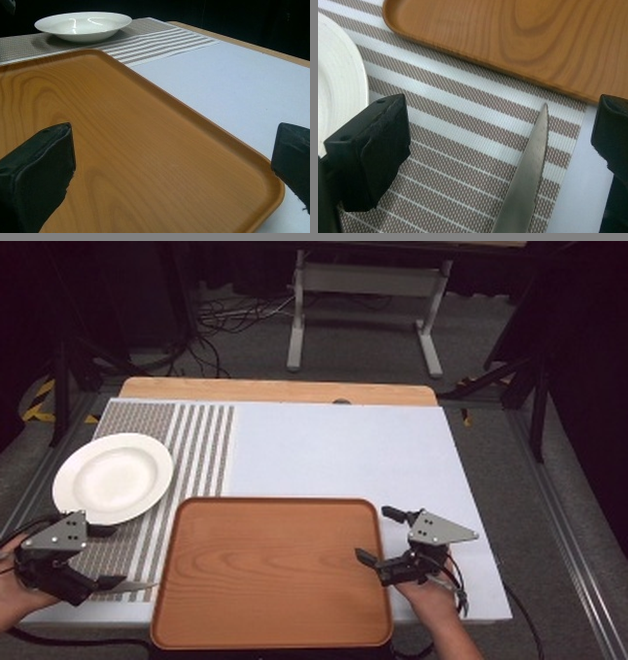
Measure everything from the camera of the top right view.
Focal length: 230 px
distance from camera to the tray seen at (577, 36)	7.2 inches
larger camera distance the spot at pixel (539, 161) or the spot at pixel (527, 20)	the spot at pixel (527, 20)
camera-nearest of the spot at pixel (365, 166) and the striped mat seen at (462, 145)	the spot at pixel (365, 166)
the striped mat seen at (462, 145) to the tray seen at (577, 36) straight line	5.1 inches
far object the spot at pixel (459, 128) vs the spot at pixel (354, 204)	the spot at pixel (459, 128)
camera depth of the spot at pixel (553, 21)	7.5 inches
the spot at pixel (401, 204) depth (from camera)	6.2 inches
